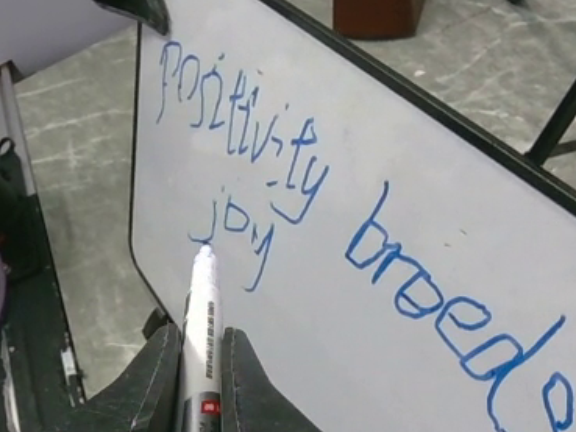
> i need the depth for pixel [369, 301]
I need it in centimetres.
About 31.2 centimetres.
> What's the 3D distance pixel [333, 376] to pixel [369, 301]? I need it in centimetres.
About 6.1 centimetres.
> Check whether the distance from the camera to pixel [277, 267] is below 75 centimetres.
Yes.
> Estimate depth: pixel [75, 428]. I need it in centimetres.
About 8.4 centimetres.
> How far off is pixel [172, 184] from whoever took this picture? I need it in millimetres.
About 471 millimetres.
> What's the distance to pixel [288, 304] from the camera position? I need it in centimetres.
About 37.2 centimetres.
